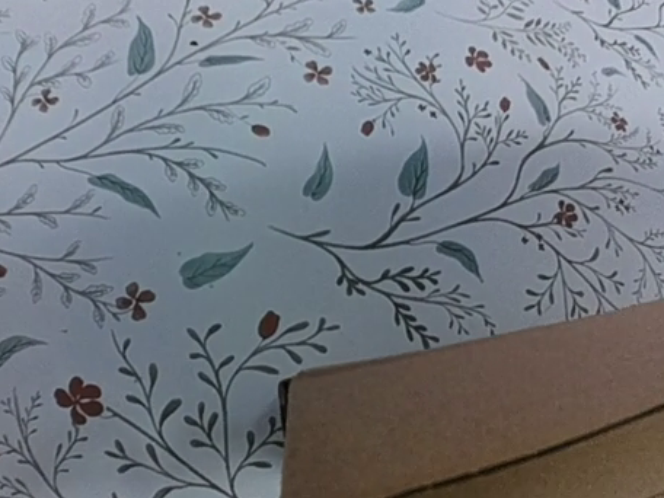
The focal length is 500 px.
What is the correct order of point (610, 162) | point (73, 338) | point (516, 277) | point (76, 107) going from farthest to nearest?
point (610, 162)
point (516, 277)
point (76, 107)
point (73, 338)

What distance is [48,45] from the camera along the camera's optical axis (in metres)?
0.200

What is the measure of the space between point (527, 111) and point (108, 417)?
25.4cm

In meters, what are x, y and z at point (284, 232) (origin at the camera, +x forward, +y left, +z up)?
(0.206, 0.020, 0.007)

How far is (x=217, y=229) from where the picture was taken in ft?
0.655

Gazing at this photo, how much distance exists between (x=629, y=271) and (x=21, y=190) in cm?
31.1

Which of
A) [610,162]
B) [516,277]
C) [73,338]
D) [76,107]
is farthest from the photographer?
[610,162]

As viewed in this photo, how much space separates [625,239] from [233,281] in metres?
0.216

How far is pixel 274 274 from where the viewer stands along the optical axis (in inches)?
7.92

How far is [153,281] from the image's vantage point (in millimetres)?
189

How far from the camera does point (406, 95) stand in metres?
0.236

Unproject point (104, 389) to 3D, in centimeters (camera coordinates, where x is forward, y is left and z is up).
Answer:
(17.5, 8.9, -5.5)

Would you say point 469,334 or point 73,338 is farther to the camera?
point 469,334

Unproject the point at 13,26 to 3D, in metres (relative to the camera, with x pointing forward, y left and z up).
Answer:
(0.197, 0.158, 0.114)

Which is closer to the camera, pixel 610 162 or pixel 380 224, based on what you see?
pixel 380 224

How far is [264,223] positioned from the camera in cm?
20.5

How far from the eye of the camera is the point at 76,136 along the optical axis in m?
0.194

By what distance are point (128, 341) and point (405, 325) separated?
0.115 m

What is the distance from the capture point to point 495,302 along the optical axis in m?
0.222

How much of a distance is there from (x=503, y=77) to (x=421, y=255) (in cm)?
11.8

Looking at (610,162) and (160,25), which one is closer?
(160,25)

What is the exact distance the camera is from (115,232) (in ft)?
0.622

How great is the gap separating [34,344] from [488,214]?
211 mm
